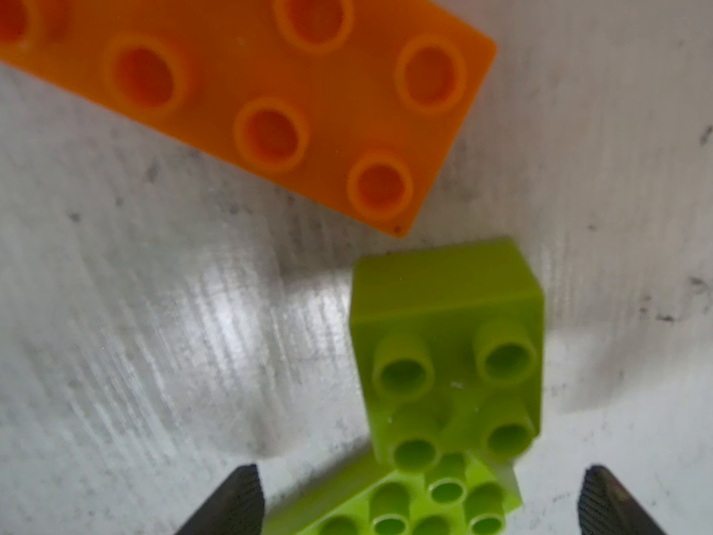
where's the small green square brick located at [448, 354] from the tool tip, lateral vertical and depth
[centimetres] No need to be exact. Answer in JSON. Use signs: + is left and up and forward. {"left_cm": -1, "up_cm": 4, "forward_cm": -1}
